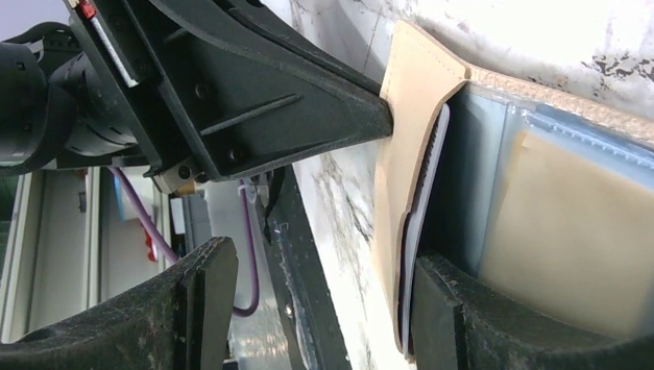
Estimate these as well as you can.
**Question:** what is distance between the yellowish card at [577, 238] and pixel [105, 177]
**Answer:** 276.5 centimeters.

**Question:** I want the depth gap: how far behind the yellowish card at [577, 238] is pixel [291, 214]?
**Answer:** 25.5 centimeters.

**Question:** which is deeper pixel [66, 238] or pixel [233, 79]
**Answer:** Pixel [66, 238].

**Question:** I want to know how far pixel [440, 33] is from the camera.
**Answer:** 14.3 centimeters.

**Question:** Estimate depth: pixel [56, 330].
**Answer:** 7.6 centimeters.

